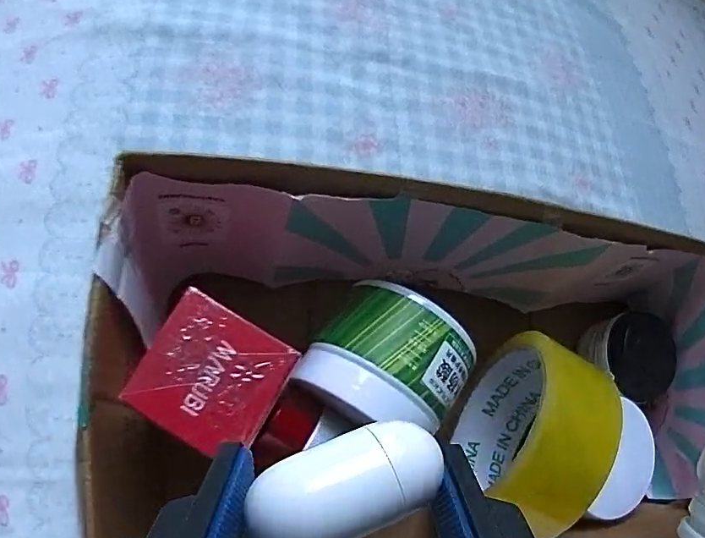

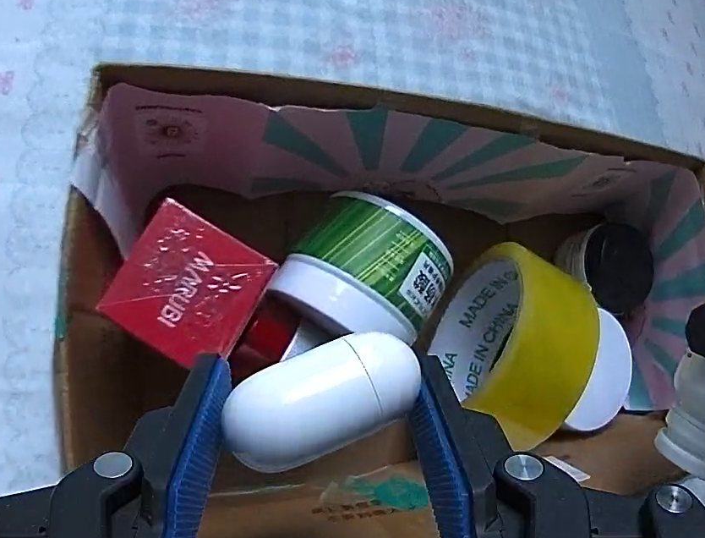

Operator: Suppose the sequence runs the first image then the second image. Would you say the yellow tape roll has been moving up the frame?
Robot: Yes.
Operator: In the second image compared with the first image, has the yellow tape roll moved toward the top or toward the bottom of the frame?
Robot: Toward the top.
